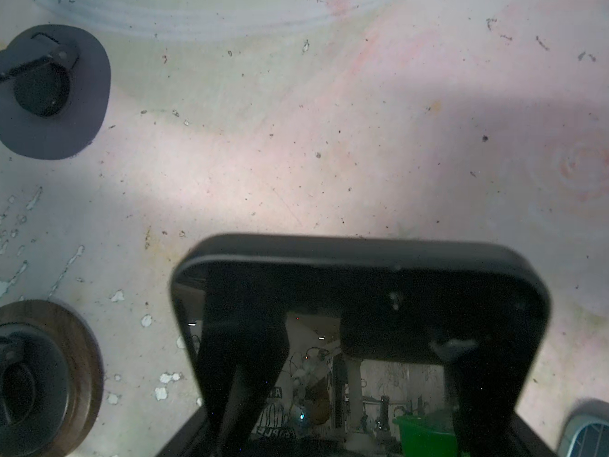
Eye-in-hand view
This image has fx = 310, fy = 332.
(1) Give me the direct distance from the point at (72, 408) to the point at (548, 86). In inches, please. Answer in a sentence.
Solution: The point at (72, 408) and the point at (548, 86) sit about 12.8 inches from each other.
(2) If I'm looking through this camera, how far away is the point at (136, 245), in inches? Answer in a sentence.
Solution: In this image, the depth of the point at (136, 245) is roughly 8.2 inches.
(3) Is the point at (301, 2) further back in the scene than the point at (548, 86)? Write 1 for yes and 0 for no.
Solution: 1
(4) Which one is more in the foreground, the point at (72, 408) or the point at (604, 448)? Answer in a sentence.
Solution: In this photo, of the point at (72, 408) and the point at (604, 448), the one closer to the camera is the point at (604, 448).
